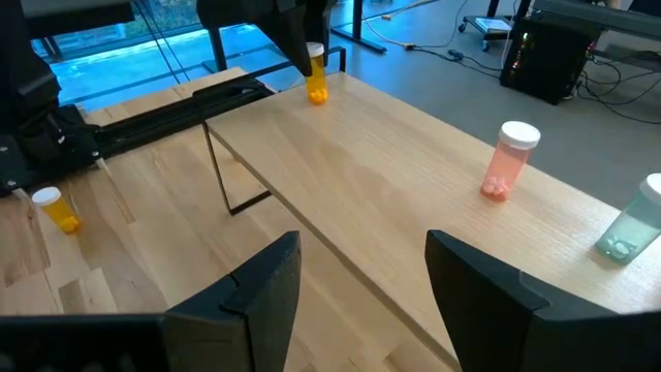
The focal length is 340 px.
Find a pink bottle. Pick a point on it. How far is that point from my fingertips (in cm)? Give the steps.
Where the fingertips would meet: at (369, 242), depth: about 10.9 cm
Pink bottle: at (508, 160), depth: about 25.2 cm
Forward = object depth - fingertip depth = 25.2 - 10.9 = 14.3 cm
Right of the fingertips: about 11.9 cm
Down from the fingertips: about -3.8 cm
Straight-line distance = sqrt(forward^2 + right^2 + down^2) = sqrt(14.3^2 + 11.9^2 + (-3.8)^2) = 19.0 cm
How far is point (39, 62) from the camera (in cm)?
43.5
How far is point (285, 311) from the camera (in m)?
0.08
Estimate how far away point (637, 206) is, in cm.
20.7
